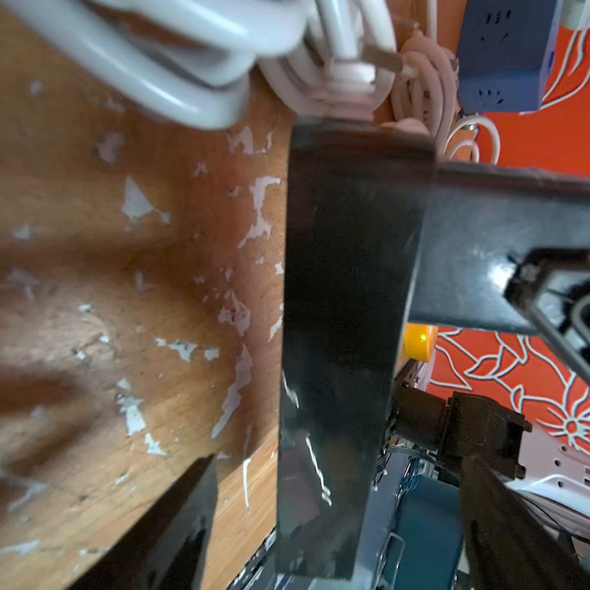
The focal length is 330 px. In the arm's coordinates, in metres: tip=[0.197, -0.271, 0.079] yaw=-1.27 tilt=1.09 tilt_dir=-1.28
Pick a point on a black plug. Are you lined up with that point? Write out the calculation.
Black plug: pixel (507, 244)
Spot straight below the gripper: (284, 447)
Gap right in the image ~ 0.044 m
Gap up in the image ~ 0.055 m
Image right, in the arm's axes = (cos(yaw), sin(yaw)) = (cos(-1.27), sin(-1.27)) = (0.296, -0.955)
Image up, in the arm's axes = (-sin(yaw), cos(yaw)) = (0.955, 0.296)
Move = gap right * image right + gap up * image up = 0.044 * (0.296, -0.955) + 0.055 * (0.955, 0.296) = (0.066, -0.026) m
Target = tip + move = (0.197, -0.271) + (0.066, -0.026) = (0.263, -0.297) m
Distance to move = sqrt(0.066**2 + (-0.026)**2) = 0.071 m
Lined up (within 0.02 m)? 0.071 >= 0.02, so no
